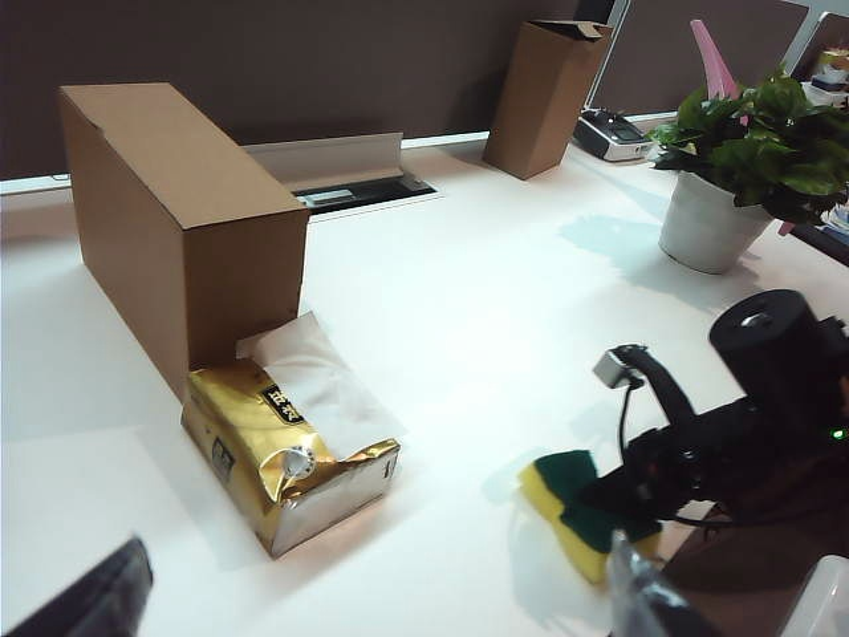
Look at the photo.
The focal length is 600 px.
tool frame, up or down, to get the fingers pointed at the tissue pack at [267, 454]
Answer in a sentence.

For pointing at the tissue pack at [267, 454], the required vertical shift in the tool frame is down.

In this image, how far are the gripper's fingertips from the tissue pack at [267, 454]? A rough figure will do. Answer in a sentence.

The gap is 322 millimetres.

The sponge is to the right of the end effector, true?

yes

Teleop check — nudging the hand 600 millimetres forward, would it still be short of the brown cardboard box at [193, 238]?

no

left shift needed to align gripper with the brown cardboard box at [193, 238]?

yes

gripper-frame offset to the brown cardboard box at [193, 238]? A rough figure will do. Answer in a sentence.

You'd move 146 millimetres left, 60 millimetres down and 292 millimetres forward.

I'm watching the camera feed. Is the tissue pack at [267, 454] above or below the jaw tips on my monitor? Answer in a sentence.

The tissue pack at [267, 454] appears above the jaw tips in the camera image.

